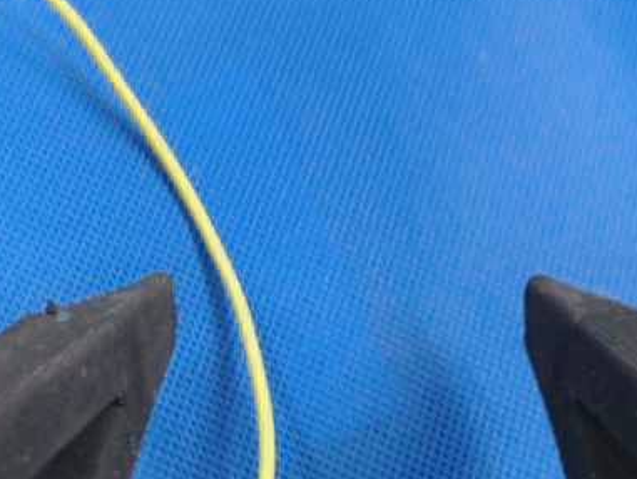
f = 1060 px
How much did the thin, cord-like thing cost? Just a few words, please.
Can't tell from the photo.

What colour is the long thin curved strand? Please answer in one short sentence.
The strand is yellow.

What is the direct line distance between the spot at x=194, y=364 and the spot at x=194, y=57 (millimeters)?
60

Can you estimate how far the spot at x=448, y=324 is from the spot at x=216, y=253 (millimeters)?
42

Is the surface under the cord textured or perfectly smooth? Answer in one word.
Textured

